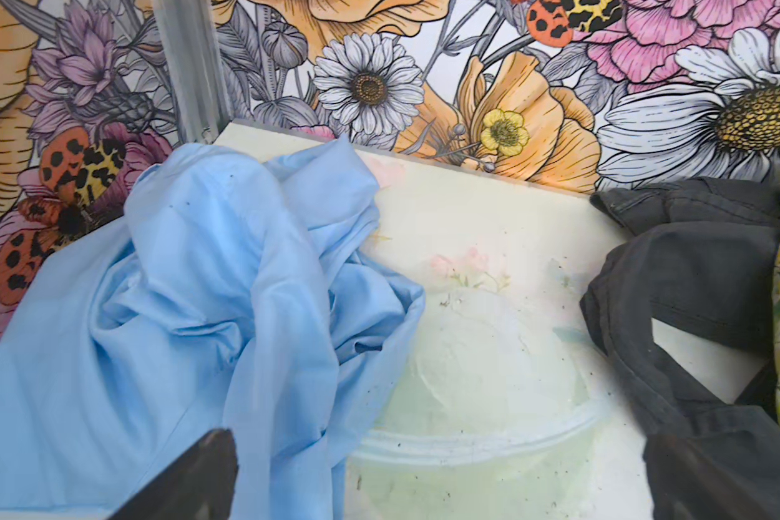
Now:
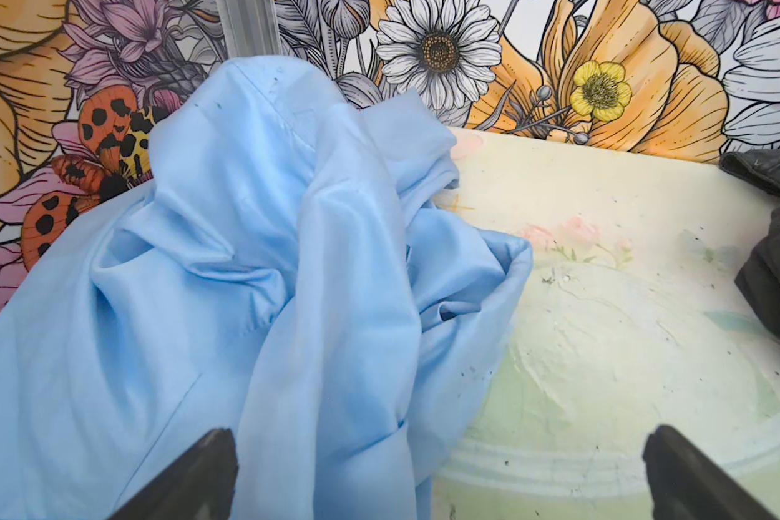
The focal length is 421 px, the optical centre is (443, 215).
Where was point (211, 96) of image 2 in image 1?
[180, 195]
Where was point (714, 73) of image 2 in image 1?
[590, 128]
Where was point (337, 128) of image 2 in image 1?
[281, 233]
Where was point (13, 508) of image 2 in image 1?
[38, 498]
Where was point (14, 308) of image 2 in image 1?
[10, 345]
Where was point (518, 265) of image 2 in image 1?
[413, 310]
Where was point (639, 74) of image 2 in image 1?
[534, 123]
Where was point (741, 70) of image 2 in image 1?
[609, 127]
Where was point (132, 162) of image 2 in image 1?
[85, 192]
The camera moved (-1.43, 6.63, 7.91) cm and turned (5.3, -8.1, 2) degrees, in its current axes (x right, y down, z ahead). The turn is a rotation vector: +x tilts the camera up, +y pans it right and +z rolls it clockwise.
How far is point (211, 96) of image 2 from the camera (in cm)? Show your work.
In image 1: (180, 195)
Lens distortion: small, but non-square pixels can throw off triangulation
Depth ≈ 18.4 cm
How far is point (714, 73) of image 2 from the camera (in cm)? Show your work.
In image 1: (590, 128)
Lens distortion: small, but non-square pixels can throw off triangulation
Depth ≈ 39.5 cm
